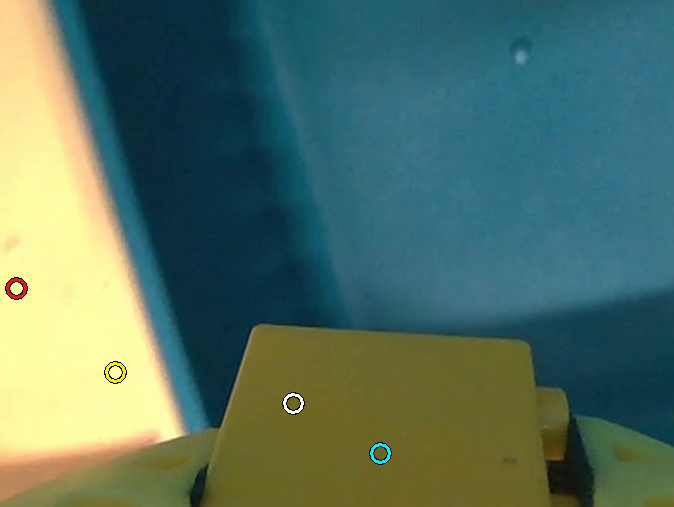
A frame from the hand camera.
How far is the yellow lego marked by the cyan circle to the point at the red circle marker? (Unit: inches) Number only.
7.2
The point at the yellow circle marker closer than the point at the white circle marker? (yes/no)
no
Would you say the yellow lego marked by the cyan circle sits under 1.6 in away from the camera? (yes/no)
no
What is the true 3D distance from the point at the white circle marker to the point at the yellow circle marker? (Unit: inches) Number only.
6.1
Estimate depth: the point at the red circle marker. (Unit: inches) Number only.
8.8
